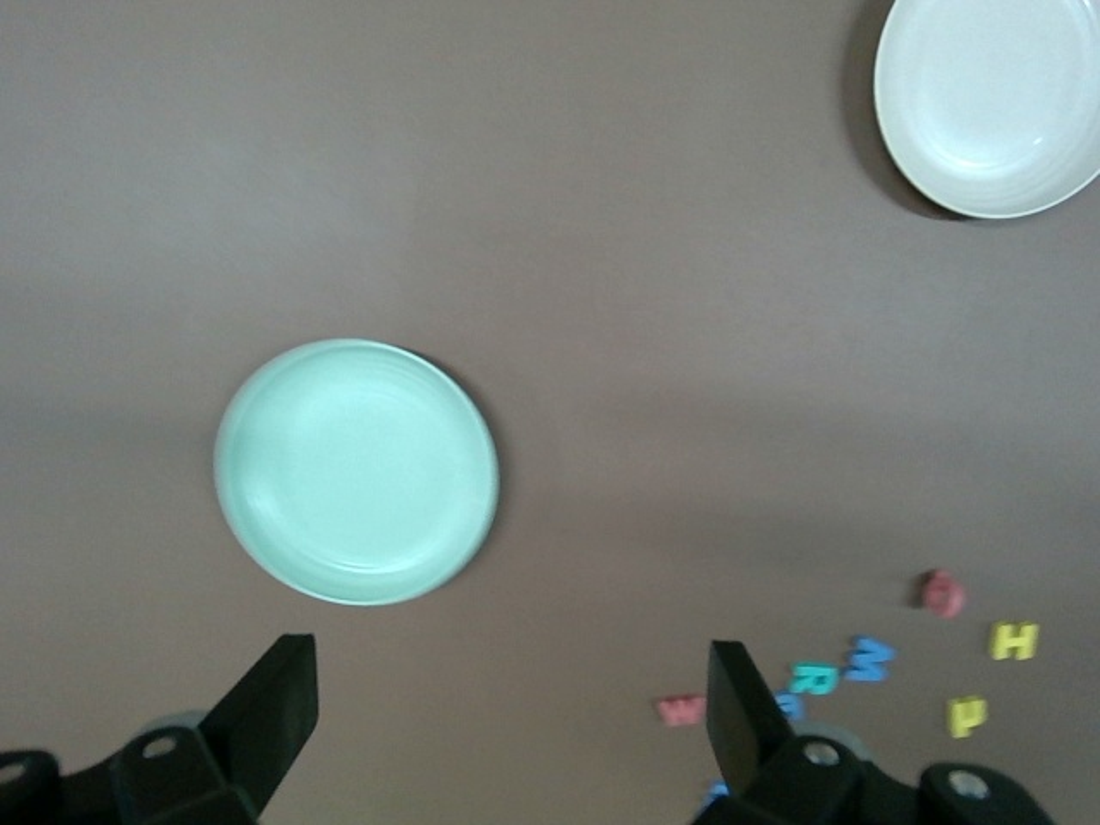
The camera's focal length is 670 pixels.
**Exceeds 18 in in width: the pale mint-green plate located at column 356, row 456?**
no

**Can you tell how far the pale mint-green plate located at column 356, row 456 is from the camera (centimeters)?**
50.5

